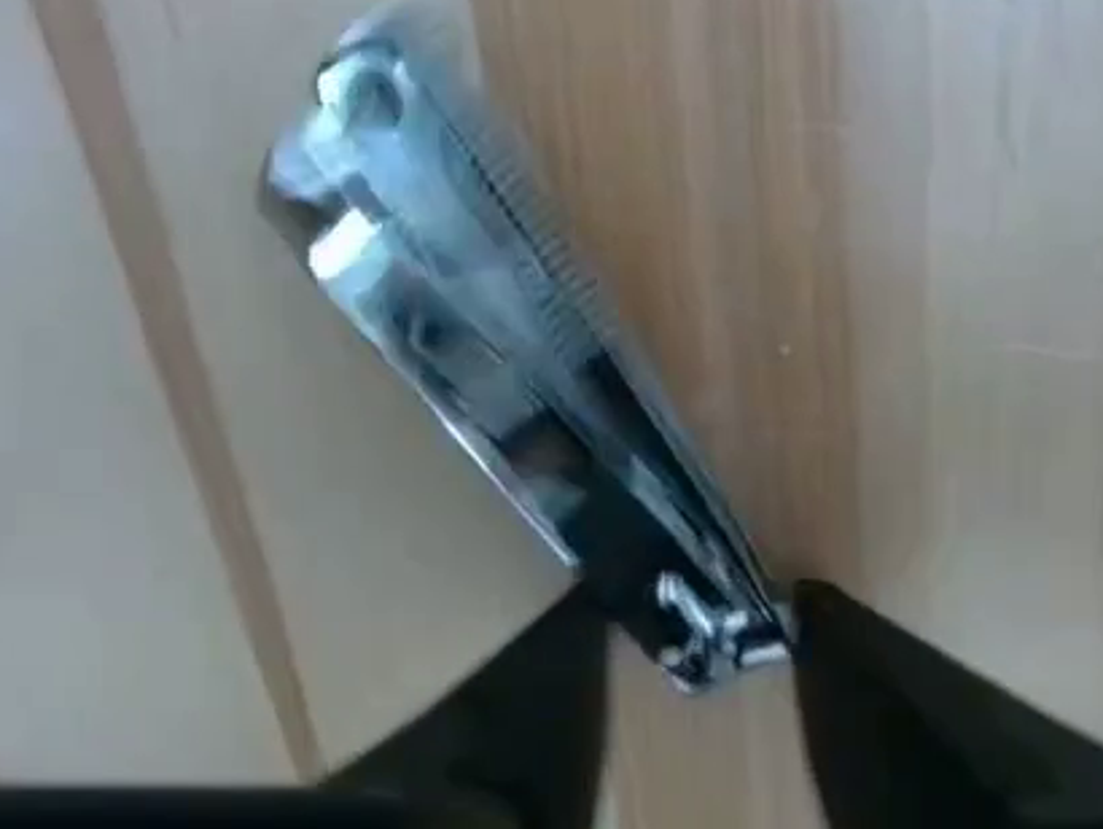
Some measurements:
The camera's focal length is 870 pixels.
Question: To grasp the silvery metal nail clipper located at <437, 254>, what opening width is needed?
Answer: Just about 1.8 cm.

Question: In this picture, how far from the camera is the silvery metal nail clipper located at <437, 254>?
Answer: Maybe 7.5 cm.

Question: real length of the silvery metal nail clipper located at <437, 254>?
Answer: Somewhere around 6.8 cm.

